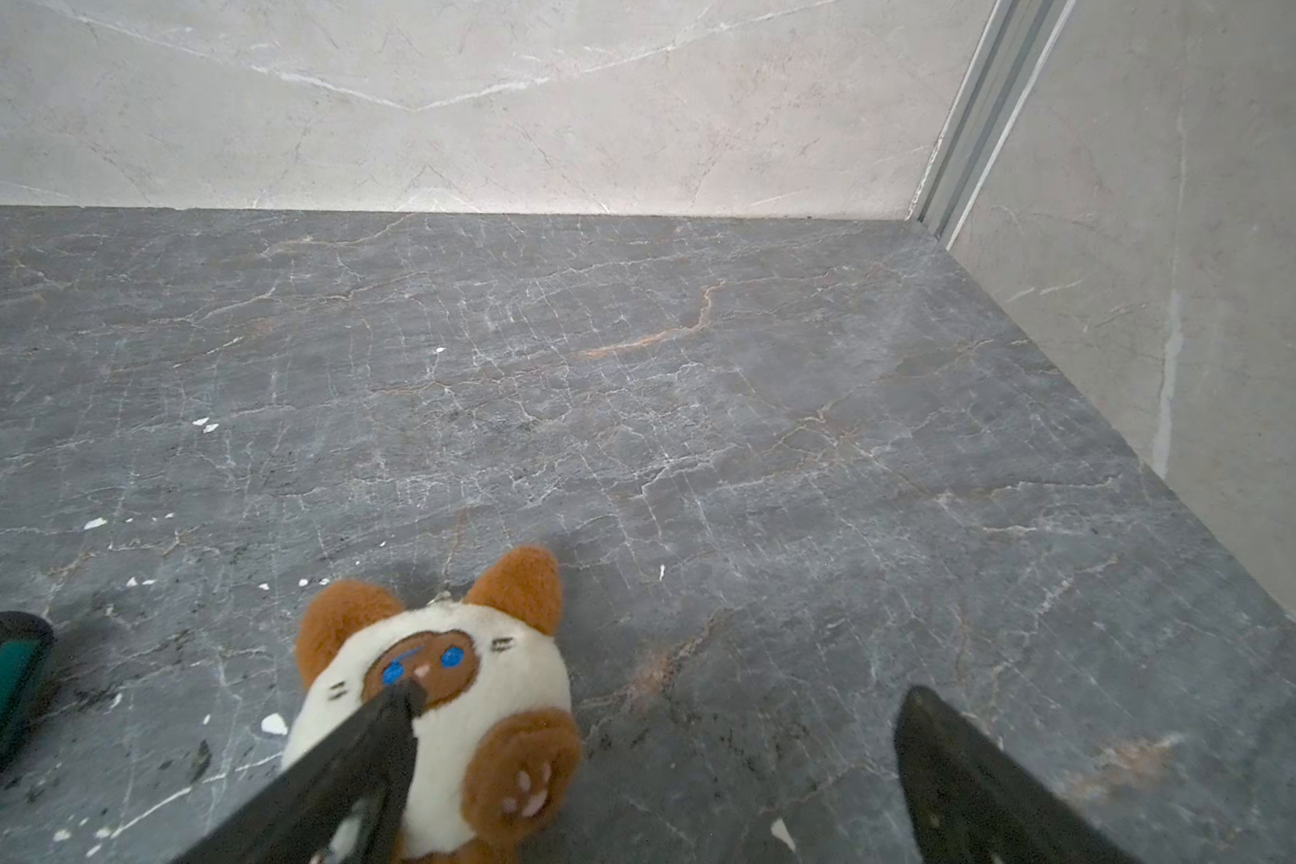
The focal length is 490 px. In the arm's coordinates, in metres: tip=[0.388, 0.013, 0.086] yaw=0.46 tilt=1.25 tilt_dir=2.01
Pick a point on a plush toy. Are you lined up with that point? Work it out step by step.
Plush toy: at (495, 728)
Spot straight below the gripper: (655, 797)
Error right in the picture ≈ -0.044 m
Error up in the picture ≈ 0.006 m
Picture right, in the arm's axes = (cos(yaw), sin(yaw)) = (cos(0.46), sin(0.46)) = (0.896, 0.444)
Picture up, in the arm's axes = (-sin(yaw), cos(yaw)) = (-0.444, 0.896)
Move = error right * picture right + error up * picture up = -0.044 * (0.896, 0.444) + 0.006 * (-0.444, 0.896) = (-0.042, -0.014) m
New position = tip + move = (0.388, 0.013) + (-0.042, -0.014) = (0.346, -0.001) m
Length of the move = sqrt((-0.042)^2 + (-0.014)^2) = 0.044 m
Lined up (within 0.02 m)? 0.044 >= 0.02, so no
